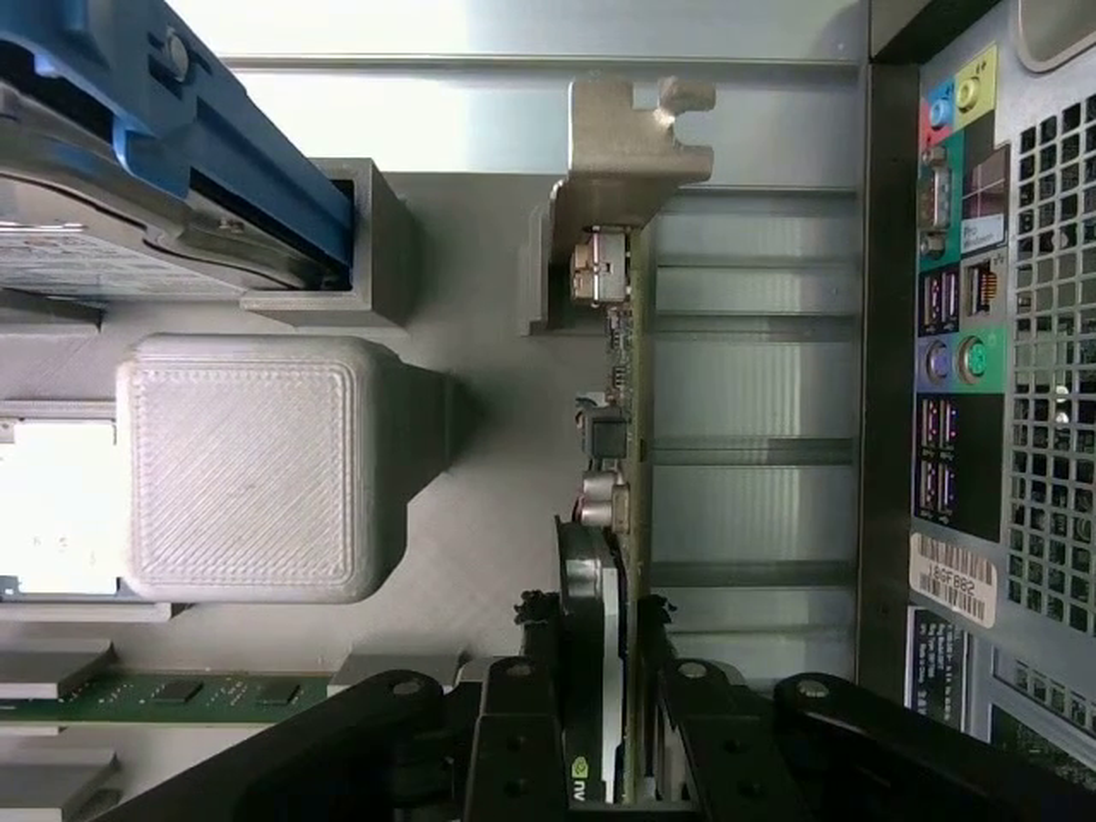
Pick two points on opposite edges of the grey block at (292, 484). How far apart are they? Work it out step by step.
Physical size ~ 2.8 cm
Endpoints: (292, 336), (292, 603)
Size in the image = 603 - 336 = 267 px
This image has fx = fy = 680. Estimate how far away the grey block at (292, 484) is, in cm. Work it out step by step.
Depth = focal length * physical size / size in the image = 680 * 2.8 / 267 = 7.1 cm
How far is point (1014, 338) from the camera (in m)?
0.159
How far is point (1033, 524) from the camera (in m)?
0.154
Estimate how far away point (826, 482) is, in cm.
21.5
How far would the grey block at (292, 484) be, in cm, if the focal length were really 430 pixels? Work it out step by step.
Depth = focal length * physical size / size in the image = 430 * 2.8 / 267 = 4.5 cm
